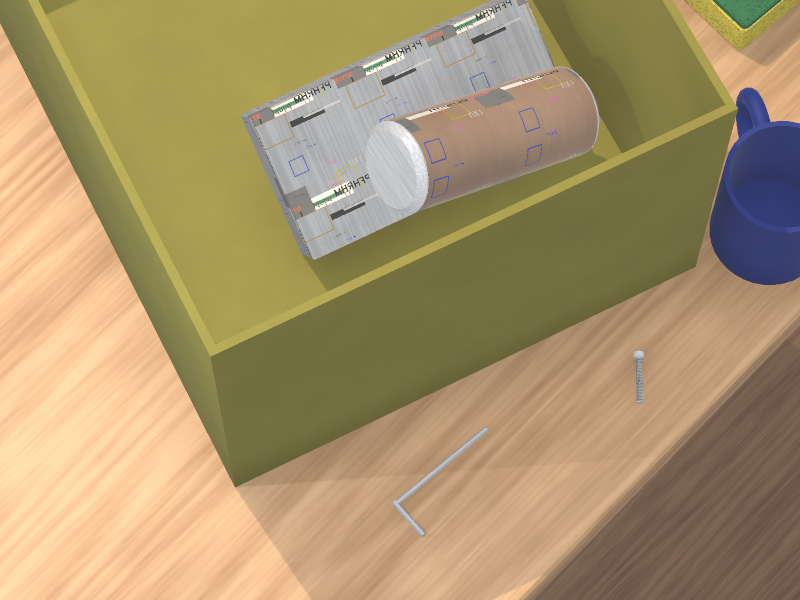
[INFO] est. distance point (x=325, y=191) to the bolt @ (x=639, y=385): 0.21 m
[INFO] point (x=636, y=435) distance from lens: 1.60 m
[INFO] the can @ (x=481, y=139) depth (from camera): 1.53 m
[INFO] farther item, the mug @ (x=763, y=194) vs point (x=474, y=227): The mug @ (x=763, y=194)
